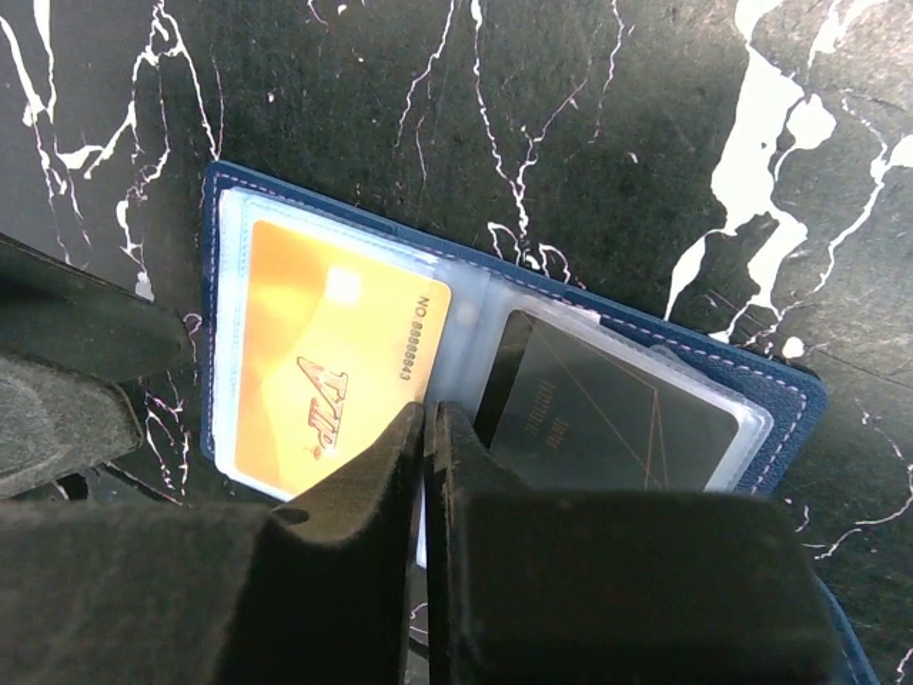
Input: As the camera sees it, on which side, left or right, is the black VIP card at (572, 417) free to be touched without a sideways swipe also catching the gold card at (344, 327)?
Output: Right
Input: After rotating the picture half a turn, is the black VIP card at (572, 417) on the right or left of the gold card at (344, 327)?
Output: Left
